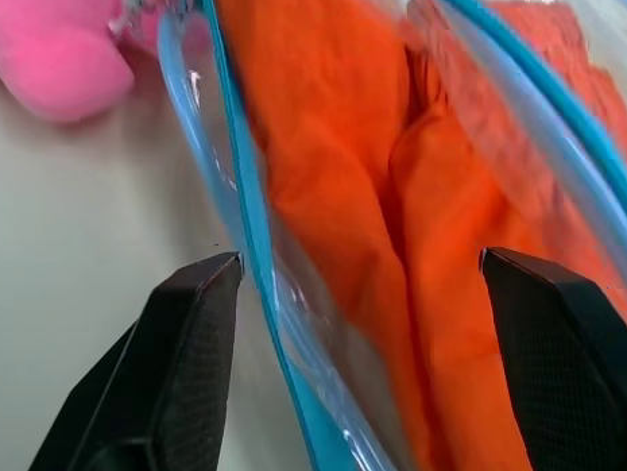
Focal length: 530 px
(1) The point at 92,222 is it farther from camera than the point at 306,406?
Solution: Yep
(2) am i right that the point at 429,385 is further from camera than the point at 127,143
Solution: Nope
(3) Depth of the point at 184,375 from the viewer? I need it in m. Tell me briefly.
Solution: The camera is 0.068 metres from the point at 184,375.
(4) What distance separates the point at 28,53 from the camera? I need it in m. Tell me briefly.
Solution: 0.166 metres from the camera.
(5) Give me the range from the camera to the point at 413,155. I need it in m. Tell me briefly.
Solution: 0.171 metres from the camera.
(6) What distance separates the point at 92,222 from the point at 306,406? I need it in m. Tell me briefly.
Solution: 0.092 metres or so.
